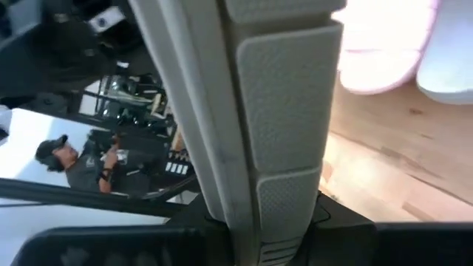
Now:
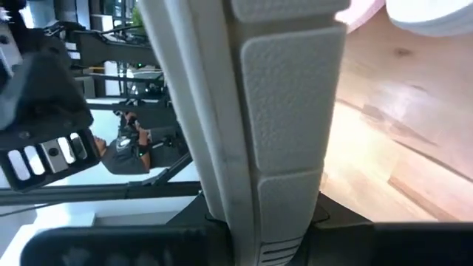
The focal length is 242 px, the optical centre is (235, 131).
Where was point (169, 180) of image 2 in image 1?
[167, 200]
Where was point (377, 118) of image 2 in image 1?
[393, 157]
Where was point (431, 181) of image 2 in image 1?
[440, 206]
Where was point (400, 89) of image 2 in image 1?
[414, 137]
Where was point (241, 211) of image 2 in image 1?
on the gripper
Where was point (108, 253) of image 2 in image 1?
on the gripper
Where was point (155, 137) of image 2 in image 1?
[132, 161]
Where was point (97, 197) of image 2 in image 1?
[92, 204]
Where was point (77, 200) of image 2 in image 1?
[71, 204]
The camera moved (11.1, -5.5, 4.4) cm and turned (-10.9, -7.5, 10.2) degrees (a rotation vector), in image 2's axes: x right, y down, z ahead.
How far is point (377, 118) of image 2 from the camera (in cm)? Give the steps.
Match in image 1: (393, 157)
Lens distortion: small
Corrected for the turn = (393, 157) rotated by (10.9, 7.5, -10.2) degrees = (443, 77)
Shift in x = 443 − 377 = 66 px
Pixels from centre = 443 − 235 = 208 px
Depth = (focal length × move right − pixels from centre × move ahead) / shift = (242 × 11.1 − 208 × 4.4) / 66 = (2686.2 − 915.2) / 66 = 1771 / 66 = 26.8 cm
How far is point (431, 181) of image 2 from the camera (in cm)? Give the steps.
Match in image 1: (440, 206)
Lens distortion: small
Corrected for the turn = (440, 206) rotated by (10.9, 7.5, -10.2) degrees = (502, 121)
Shift in x = 502 − 431 = 71 px
Pixels from centre = 502 − 235 = 267 px
Depth = (focal length × move right − pixels from centre × move ahead) / shift = (242 × 11.1 − 267 × 4.4) / 71 = (2686.2 − 1174.8) / 71 = 1511.4 / 71 = 21.3 cm
